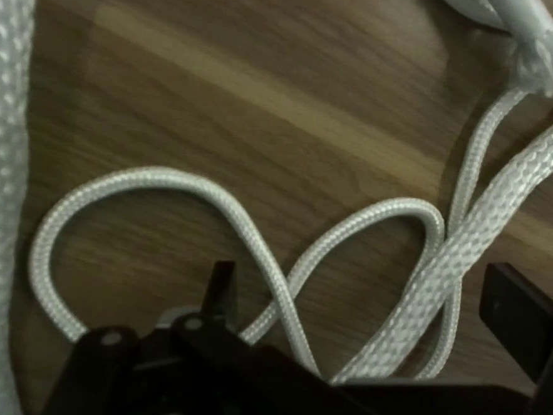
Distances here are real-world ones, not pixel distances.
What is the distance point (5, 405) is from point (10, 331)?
0.027 meters

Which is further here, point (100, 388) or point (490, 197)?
point (490, 197)

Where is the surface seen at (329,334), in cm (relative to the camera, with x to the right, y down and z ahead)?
(2.2, 5.2, 18.8)

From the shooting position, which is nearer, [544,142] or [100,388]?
[100,388]

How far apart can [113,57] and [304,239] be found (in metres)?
0.089

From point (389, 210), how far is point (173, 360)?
99mm

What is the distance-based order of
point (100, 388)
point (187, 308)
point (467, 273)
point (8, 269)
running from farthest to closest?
point (467, 273)
point (187, 308)
point (8, 269)
point (100, 388)

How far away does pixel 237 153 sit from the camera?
0.158 m

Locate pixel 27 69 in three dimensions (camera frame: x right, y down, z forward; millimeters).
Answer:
(-73, -40, 136)

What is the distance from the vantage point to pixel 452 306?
0.194 meters

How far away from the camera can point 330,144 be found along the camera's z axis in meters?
0.165

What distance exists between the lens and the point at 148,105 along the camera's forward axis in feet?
0.482

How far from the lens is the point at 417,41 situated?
16.1cm

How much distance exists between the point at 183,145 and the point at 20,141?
0.156 ft

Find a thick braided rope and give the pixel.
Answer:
[454,249]

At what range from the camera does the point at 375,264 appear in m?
0.184

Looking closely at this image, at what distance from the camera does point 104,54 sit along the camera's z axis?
0.140m

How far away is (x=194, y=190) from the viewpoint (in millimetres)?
156
